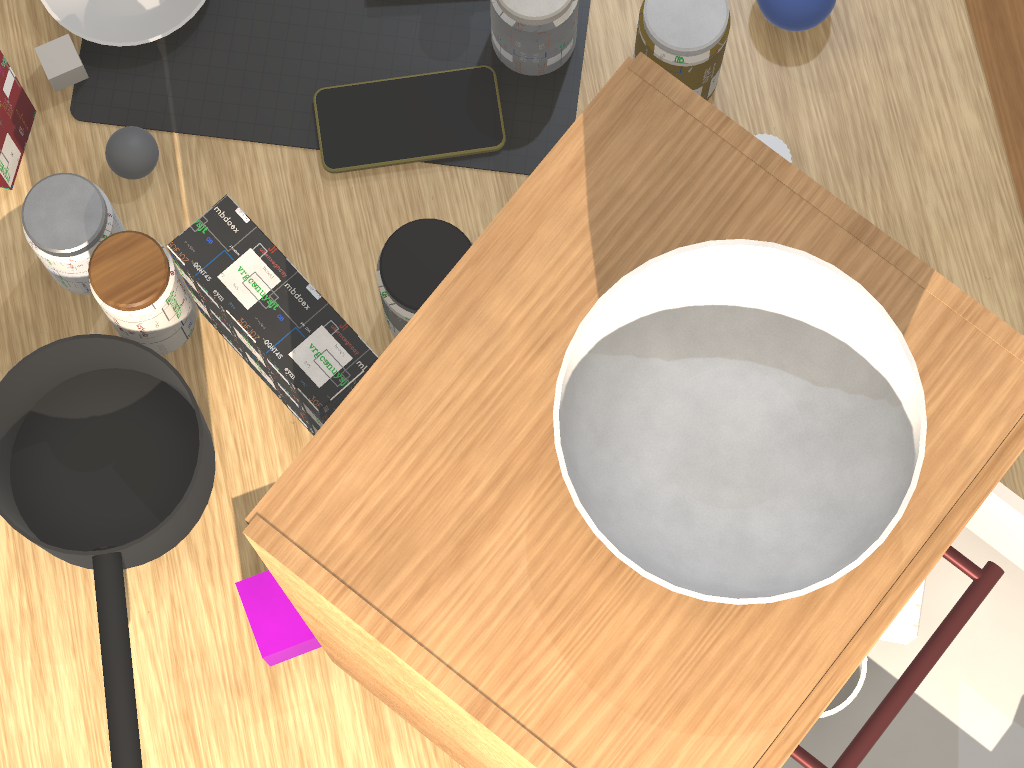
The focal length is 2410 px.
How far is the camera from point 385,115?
1956 mm

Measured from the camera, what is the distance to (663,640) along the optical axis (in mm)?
1248

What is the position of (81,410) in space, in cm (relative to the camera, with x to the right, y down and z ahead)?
(-34.1, 2.1, 190.9)

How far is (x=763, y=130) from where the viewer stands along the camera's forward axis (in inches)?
77.32

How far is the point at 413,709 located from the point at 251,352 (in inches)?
13.29

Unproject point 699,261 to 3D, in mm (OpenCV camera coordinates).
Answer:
(97, -64, 1252)

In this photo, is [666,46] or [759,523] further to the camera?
[666,46]

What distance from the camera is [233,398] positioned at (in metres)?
1.915

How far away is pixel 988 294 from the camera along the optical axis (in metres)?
1.933

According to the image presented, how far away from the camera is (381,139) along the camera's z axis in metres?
1.952

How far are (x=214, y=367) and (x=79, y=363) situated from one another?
10.7cm

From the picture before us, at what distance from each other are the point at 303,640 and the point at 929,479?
67.8 centimetres

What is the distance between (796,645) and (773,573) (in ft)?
0.143

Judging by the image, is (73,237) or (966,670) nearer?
(966,670)

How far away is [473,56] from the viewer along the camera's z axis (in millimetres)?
1976

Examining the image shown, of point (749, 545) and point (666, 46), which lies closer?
point (749, 545)

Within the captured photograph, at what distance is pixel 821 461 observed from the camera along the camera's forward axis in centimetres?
126.3
